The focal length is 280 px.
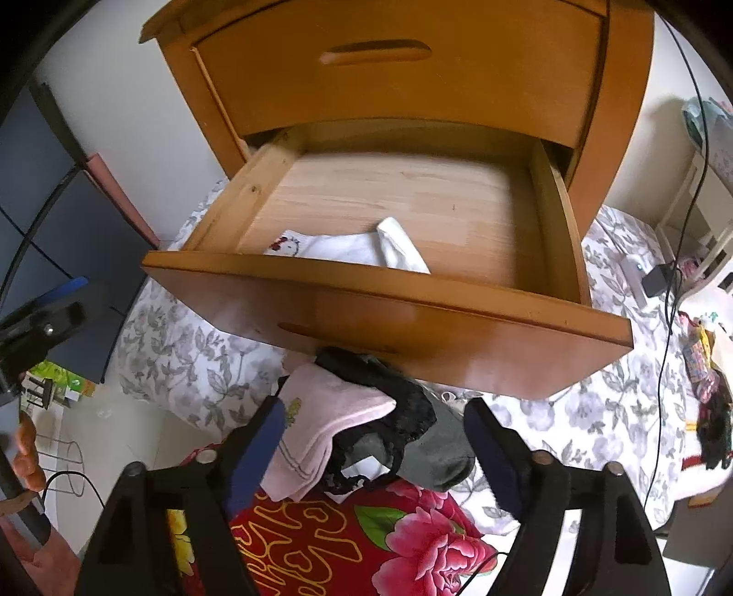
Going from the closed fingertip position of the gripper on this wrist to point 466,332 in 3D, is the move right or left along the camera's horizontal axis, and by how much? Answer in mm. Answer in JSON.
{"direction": "right", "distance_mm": 50}

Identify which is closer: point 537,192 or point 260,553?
point 260,553

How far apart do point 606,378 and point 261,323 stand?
0.479 metres

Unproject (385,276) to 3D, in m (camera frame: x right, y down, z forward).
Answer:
(0.007, -0.023, 0.137)

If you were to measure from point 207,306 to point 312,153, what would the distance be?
0.285 m

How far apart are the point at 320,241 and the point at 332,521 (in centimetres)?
25.8

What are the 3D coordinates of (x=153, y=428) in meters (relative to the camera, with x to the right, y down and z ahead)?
(-0.894, 0.431, 0.836)

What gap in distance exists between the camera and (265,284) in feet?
0.521

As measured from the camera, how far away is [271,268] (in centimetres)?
15.2

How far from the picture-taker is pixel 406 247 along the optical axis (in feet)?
0.769

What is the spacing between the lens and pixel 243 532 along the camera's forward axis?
0.538 ft

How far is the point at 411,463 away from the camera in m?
0.228

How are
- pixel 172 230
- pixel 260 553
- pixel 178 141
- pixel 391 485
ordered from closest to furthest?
pixel 260 553 → pixel 391 485 → pixel 178 141 → pixel 172 230

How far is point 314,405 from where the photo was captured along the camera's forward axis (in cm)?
20.2

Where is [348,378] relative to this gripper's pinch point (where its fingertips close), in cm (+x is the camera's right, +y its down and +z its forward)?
(-1.9, 0.8, 9.3)

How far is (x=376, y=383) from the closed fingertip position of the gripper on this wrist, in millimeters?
85

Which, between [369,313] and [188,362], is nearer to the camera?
[369,313]

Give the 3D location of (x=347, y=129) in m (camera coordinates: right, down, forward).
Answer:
(-0.034, -0.276, 0.331)

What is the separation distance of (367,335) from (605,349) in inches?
5.91

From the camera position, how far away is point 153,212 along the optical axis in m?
1.076

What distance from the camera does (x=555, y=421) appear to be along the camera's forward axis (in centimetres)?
31.4

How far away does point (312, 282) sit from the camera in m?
0.143

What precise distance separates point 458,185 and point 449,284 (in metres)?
0.232

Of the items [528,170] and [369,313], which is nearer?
[369,313]

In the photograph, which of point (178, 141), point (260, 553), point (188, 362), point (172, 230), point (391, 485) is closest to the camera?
point (260, 553)

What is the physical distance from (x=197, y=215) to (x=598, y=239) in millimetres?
973

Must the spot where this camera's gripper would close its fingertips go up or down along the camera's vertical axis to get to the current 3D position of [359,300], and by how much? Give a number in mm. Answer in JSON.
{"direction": "up", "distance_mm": 48}
